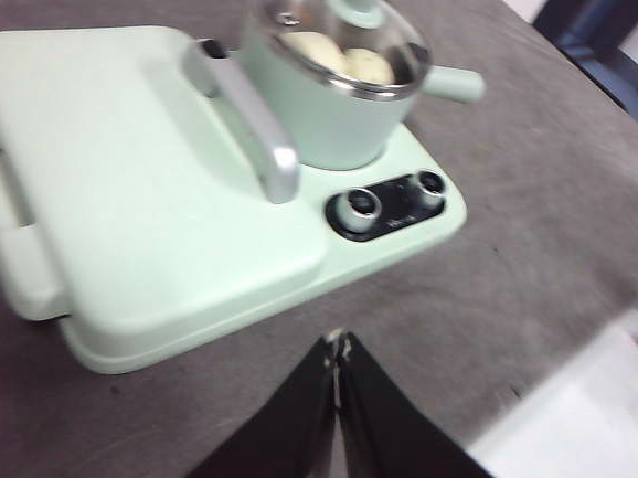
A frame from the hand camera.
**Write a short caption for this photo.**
Mint green cooker with a pot of food

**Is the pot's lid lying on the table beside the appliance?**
No

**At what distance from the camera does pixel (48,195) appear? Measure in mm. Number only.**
297

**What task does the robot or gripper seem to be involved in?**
Cooking or steaming food

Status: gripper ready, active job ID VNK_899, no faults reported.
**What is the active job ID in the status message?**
VNK_899

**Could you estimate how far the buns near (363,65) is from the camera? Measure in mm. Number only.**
405

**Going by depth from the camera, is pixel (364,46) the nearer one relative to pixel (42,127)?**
No.

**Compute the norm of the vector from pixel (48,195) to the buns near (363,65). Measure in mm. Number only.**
250

